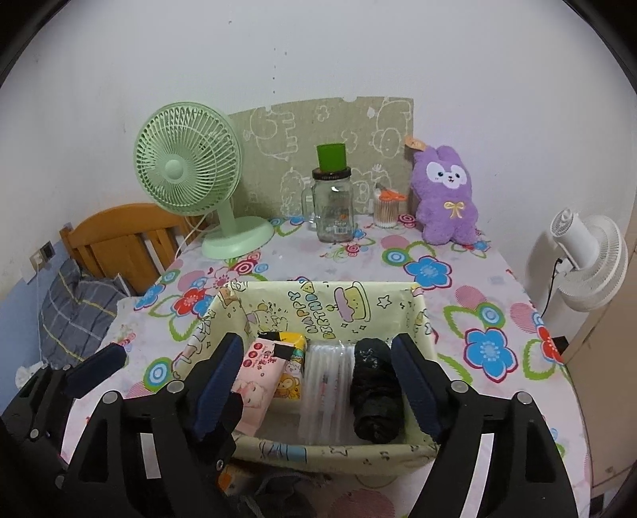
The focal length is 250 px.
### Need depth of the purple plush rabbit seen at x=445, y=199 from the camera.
0.405 m

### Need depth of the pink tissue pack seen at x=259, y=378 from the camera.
0.187 m

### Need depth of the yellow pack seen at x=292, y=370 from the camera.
0.201 m

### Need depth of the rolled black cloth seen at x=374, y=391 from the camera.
0.189 m

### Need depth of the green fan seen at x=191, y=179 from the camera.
0.342 m

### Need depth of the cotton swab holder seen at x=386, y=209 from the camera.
0.486 m

